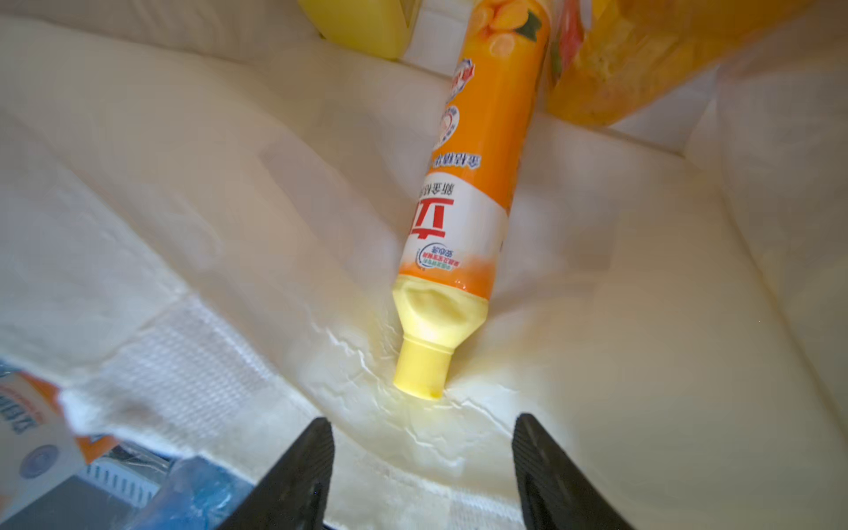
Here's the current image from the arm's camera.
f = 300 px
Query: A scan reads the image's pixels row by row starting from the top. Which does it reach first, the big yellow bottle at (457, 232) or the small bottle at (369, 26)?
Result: The small bottle
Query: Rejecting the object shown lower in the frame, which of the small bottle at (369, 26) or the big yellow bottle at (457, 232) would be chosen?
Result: The small bottle
